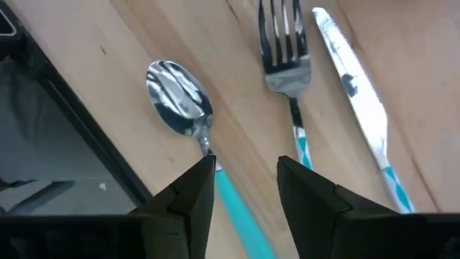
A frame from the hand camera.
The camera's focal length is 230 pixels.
The off-center distance of the teal-handled spoon at (180,97) from the gripper centerline is 0.043 m left.
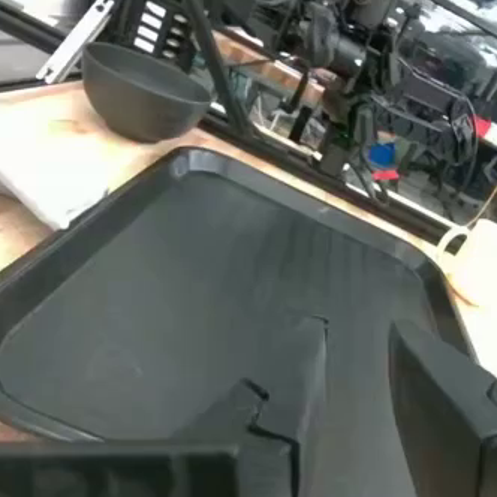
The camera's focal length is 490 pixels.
The off-center distance of the tray at (189,279) from the gripper centerline is 0.112 m left.
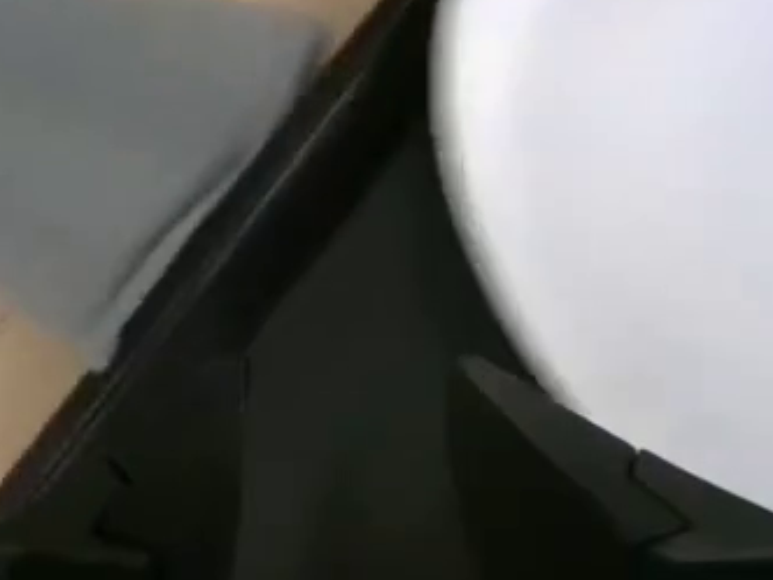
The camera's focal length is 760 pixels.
The off-center distance of the plate at (760,157) from the gripper centerline is 0.105 m right.
